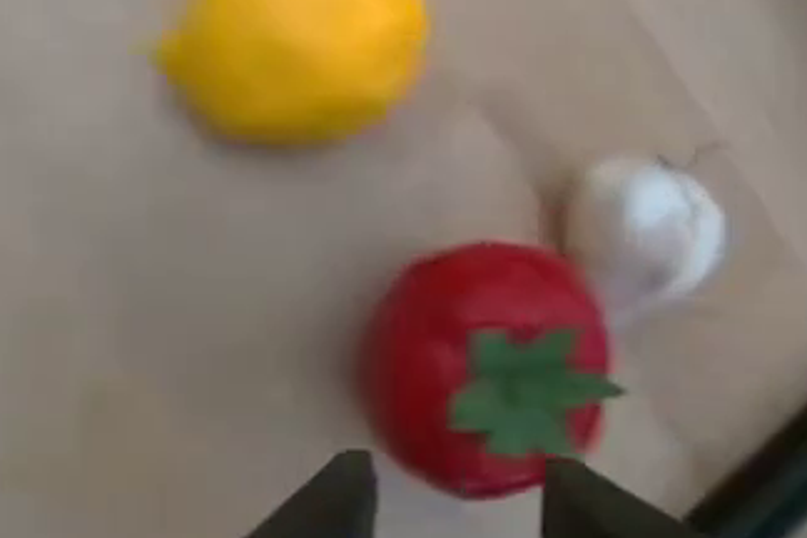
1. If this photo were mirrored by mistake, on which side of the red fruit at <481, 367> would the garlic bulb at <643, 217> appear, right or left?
left
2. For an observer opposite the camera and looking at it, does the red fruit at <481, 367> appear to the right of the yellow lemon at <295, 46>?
no
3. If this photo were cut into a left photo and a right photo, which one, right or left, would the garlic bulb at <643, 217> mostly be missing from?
left
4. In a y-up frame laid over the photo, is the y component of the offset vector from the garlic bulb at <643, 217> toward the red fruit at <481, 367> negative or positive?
negative
